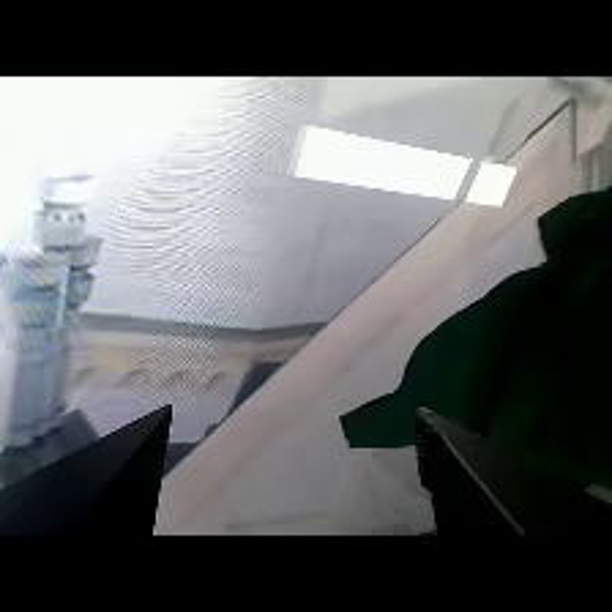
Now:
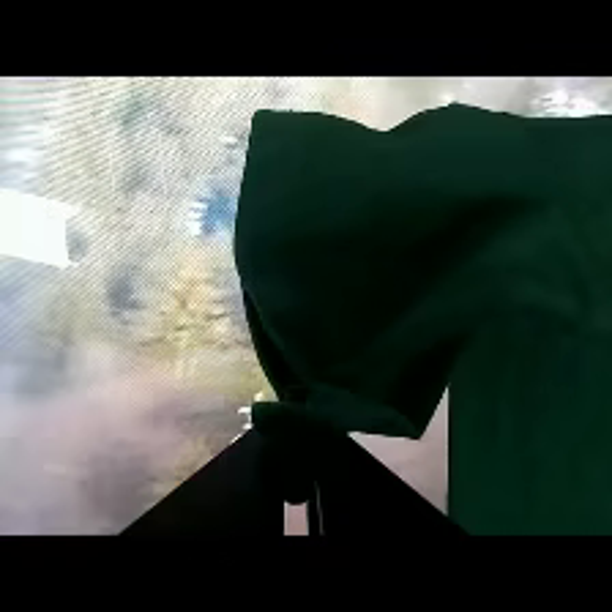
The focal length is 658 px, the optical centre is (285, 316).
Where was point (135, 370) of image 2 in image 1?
out of view
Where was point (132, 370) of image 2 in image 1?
out of view
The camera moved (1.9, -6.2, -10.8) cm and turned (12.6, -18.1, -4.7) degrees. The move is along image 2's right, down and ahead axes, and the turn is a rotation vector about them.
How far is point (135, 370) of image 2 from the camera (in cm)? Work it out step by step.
Same point in image 1: out of view, so can't triangulate
Depth ≈ 25.9 cm
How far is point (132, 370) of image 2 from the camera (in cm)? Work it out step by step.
Same point in image 1: out of view, so can't triangulate
Depth ≈ 25.9 cm
